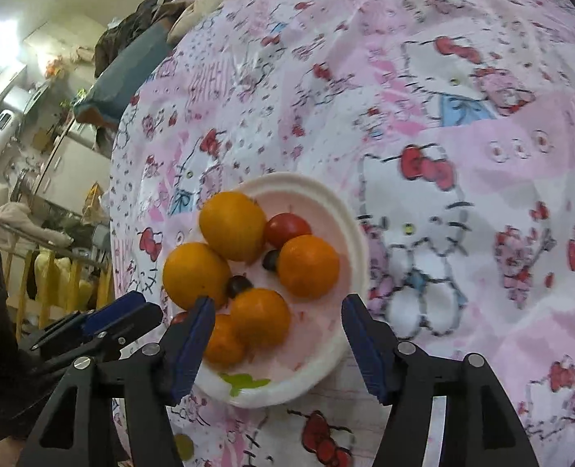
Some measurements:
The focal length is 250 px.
pixel <383, 42> depth from viewpoint: 222 millimeters
pixel <317, 166> or pixel <486, 148> nearer camera: Pixel <486, 148>
3D distance between pixel <486, 148> and pixel <185, 158>: 363 millimeters
direct distance pixel <295, 202>–pixel <225, 199>: 59 millimeters
